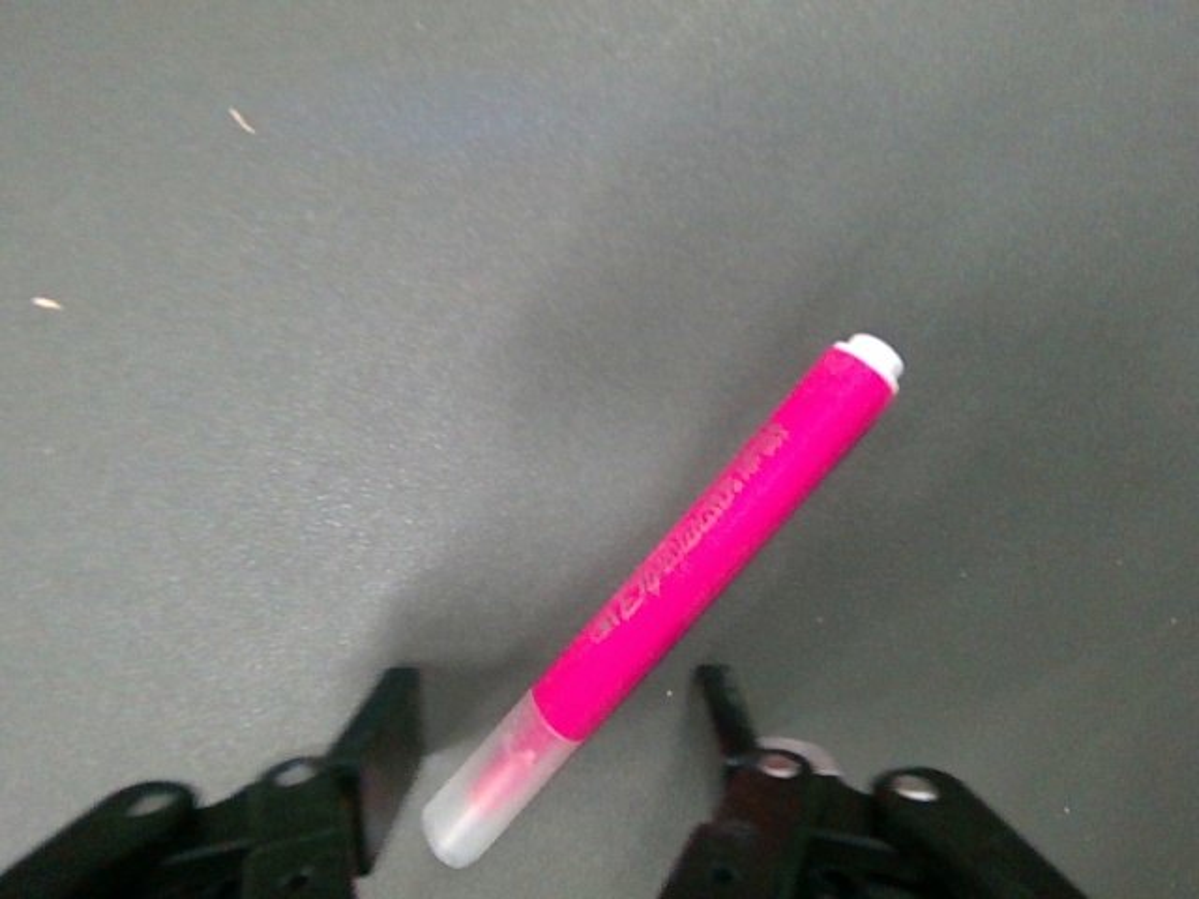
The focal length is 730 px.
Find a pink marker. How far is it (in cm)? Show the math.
Position in the image: (851, 384)
Edge pixels: (436, 852), (887, 345)
Size in the image = √((887 - 436)² + (852 - 345)²) = 679 px
Physical size ≈ 13.9 cm
Depth = focal length × physical size / size in the image = 730 × 13.9 / 679 = 14.9 cm
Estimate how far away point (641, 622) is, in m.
0.143
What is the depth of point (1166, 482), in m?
0.153
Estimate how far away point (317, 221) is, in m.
0.149
